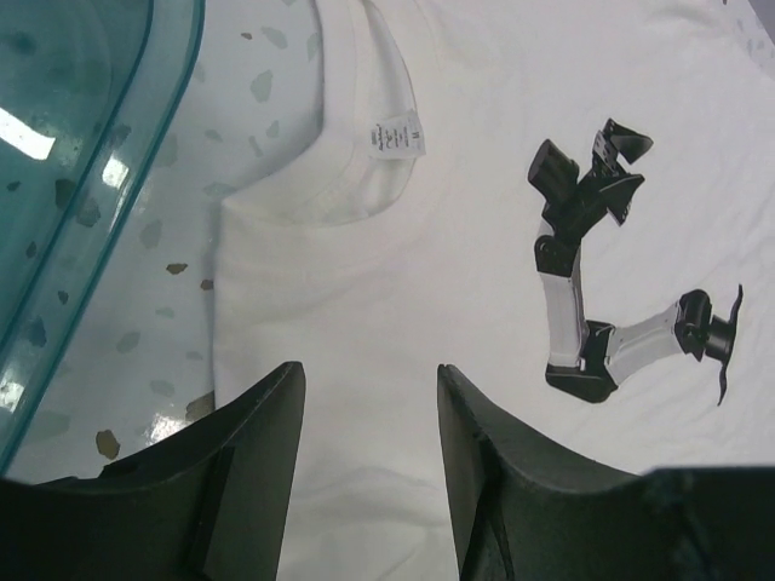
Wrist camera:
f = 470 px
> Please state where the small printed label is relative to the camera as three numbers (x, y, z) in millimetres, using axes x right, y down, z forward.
(1, -89, 266)
